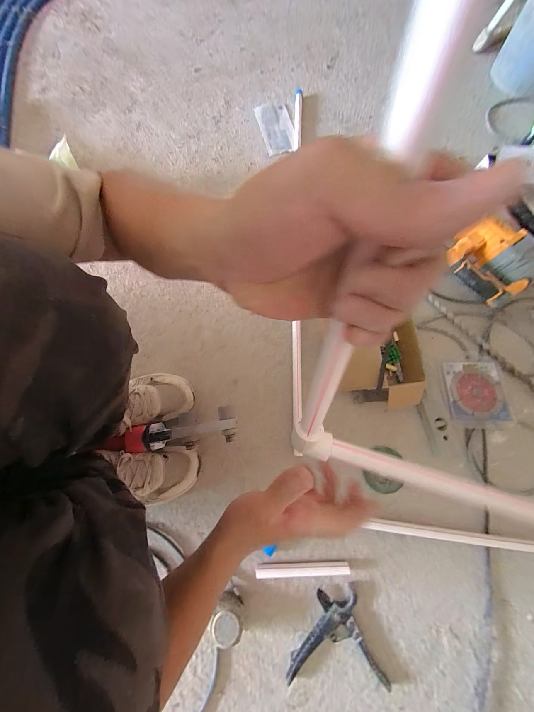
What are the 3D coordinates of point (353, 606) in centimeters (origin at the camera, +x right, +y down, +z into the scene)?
(16.5, 47.7, 44.8)

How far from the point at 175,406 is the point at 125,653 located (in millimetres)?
404

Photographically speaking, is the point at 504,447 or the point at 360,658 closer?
the point at 360,658

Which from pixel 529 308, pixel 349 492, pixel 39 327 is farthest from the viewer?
pixel 529 308

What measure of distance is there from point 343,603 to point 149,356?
65.3 centimetres

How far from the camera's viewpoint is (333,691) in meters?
0.432

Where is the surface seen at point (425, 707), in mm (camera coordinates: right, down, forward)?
(282, 628, 420)

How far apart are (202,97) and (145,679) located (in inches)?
48.11

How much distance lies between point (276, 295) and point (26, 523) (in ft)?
0.740

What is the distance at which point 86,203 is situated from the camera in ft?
0.688

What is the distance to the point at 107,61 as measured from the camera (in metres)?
0.770

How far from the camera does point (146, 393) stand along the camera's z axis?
49.6cm

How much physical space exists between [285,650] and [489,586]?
41.0 cm

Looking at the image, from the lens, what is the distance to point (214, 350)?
0.587m

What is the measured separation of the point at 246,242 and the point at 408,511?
62.6 cm

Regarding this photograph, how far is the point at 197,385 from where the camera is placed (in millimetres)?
563

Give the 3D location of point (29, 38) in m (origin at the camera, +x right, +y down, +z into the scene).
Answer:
(-0.792, -1.057, 0.783)

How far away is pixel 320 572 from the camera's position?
0.461 meters

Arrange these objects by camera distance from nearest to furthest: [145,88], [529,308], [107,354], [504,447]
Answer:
[107,354], [504,447], [529,308], [145,88]

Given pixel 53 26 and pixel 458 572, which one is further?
pixel 53 26

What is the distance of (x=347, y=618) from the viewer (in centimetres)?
44.7

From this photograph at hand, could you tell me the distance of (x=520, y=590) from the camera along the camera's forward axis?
46.6cm

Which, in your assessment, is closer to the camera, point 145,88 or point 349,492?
point 349,492
